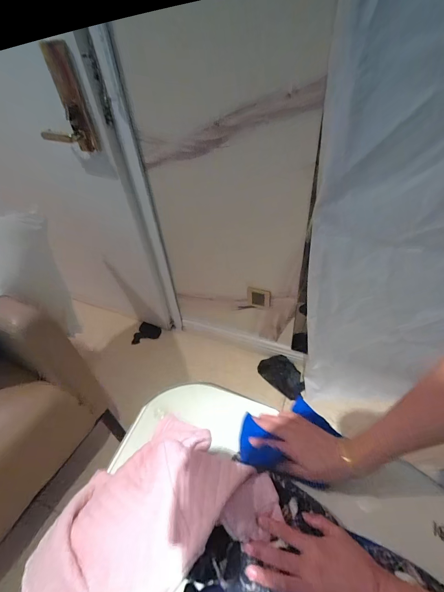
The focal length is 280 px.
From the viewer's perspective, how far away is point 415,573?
330 mm

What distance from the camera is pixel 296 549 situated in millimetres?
350

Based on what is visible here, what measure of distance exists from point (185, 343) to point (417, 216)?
1.111 metres

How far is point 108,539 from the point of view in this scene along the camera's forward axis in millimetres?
346

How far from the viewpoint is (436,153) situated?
578 mm

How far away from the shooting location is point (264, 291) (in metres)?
1.046

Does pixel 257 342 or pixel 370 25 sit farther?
pixel 257 342

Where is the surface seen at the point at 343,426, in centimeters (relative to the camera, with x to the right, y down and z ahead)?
(44.6, 47.9, 104.3)

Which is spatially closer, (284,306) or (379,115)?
(379,115)

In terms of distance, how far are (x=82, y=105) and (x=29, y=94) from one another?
131mm

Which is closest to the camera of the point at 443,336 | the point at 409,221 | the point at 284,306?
the point at 409,221

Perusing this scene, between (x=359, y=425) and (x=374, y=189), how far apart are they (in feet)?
2.681

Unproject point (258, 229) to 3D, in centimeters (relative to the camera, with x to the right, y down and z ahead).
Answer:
(12.9, -23.7, 101.2)

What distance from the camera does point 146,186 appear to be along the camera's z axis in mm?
955

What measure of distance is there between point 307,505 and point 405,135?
69.8cm

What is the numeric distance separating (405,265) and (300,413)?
1.734 feet

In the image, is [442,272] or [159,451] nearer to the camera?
[159,451]

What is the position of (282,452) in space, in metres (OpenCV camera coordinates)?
(0.091, 0.235, 0.427)

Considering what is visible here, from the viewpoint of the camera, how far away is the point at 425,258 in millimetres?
721

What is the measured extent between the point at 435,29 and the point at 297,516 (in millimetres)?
779

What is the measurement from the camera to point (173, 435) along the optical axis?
0.451m

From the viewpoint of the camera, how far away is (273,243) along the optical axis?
1.032m

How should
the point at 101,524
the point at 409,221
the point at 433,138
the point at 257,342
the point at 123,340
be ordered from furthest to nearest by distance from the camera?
the point at 123,340
the point at 257,342
the point at 409,221
the point at 433,138
the point at 101,524
